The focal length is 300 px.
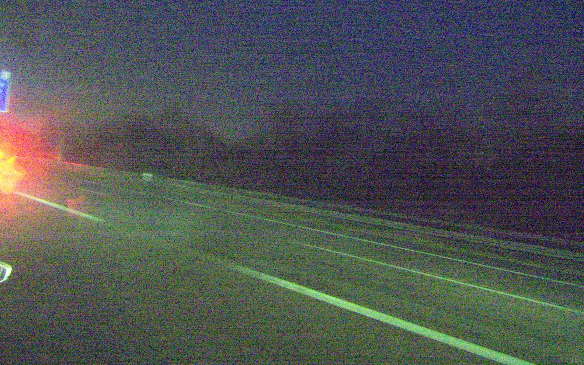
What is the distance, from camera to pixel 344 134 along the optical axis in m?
24.0

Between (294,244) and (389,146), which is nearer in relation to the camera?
(294,244)

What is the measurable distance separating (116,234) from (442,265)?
346 inches

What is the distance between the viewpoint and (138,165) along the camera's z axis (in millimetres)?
36053

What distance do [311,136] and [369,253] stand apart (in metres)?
18.7

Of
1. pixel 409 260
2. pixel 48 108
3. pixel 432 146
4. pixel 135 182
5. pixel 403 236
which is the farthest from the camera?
pixel 48 108

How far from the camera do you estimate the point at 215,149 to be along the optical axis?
108 feet

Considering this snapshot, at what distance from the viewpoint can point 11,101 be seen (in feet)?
109

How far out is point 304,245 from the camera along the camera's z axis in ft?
28.9

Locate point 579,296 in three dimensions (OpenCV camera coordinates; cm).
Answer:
(684, 243, 717)

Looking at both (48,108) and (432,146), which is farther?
(48,108)

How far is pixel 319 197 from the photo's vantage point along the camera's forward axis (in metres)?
24.5

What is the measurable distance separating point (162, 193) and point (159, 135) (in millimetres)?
12683

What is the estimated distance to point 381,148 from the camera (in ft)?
77.0

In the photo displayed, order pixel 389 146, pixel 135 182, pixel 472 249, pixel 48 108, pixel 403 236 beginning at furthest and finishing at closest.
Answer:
pixel 48 108, pixel 135 182, pixel 389 146, pixel 403 236, pixel 472 249

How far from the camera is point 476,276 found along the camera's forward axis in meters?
7.81

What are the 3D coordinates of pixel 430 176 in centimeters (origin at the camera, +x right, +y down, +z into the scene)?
(1044, -102, 2290)

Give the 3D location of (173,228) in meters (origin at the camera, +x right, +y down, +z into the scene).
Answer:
(-3.43, 1.05, 8.61)

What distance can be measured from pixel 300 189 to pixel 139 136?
2570 centimetres

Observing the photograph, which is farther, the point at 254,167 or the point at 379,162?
the point at 254,167

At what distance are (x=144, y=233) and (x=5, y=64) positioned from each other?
1575 inches

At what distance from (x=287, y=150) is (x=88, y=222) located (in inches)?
843

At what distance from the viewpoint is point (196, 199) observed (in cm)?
2179
